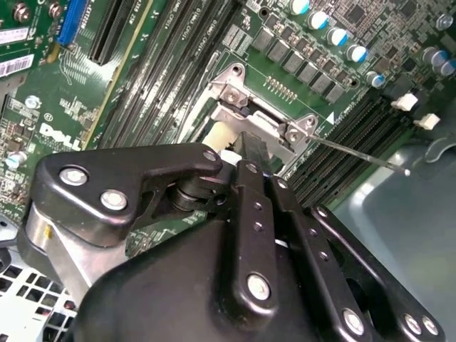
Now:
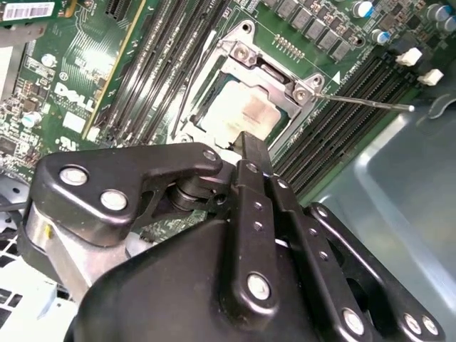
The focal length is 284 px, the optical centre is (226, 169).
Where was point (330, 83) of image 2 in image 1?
[324, 123]
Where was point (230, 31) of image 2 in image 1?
[220, 73]
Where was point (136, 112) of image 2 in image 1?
hidden
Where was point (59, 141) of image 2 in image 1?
hidden
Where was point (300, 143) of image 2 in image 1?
[293, 182]
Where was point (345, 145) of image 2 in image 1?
[340, 184]
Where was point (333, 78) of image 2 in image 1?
[327, 119]
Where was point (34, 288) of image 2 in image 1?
[21, 326]
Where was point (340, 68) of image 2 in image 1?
[334, 109]
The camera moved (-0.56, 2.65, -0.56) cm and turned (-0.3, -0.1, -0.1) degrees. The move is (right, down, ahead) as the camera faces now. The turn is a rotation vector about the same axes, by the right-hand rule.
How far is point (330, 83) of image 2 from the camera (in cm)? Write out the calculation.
Match in image 1: (324, 123)
Lens distortion: small
Corrected for the turn = (324, 123) rotated by (0.3, 0.1, 0.1) degrees = (325, 122)
Parallax in y = 122 − 83 = 39 px
Pixels from centre = 122 − 169 = -47 px
Depth = (focal length × move down − pixels from centre × move ahead) ÷ parallax = (284 × 2.65 − (-47) × (-0.56)) ÷ 39 = (752.6 − 26.32) ÷ 39 = 726.28 ÷ 39 = 18.6 cm
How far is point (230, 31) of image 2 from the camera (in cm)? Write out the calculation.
Match in image 1: (220, 73)
Lens distortion: small
Corrected for the turn = (220, 73) rotated by (0.3, 0.1, 0.1) degrees = (221, 71)
Parallax in y = 71 − 31 = 40 px
Pixels from centre = 71 − 169 = -98 px
Depth = (focal length × move down − pixels from centre × move ahead) ÷ parallax = (284 × 2.65 − (-98) × (-0.56)) ÷ 40 = (752.6 − 54.88) ÷ 40 = 697.72 ÷ 40 = 17.4 cm
